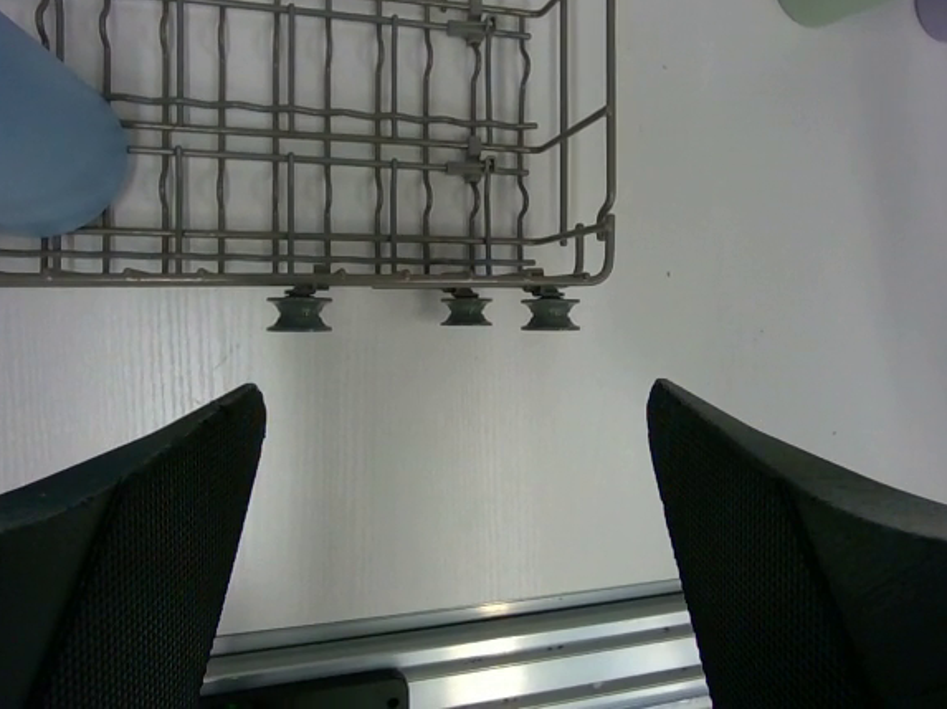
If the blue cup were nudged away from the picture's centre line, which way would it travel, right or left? left
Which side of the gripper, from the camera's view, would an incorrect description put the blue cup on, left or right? right
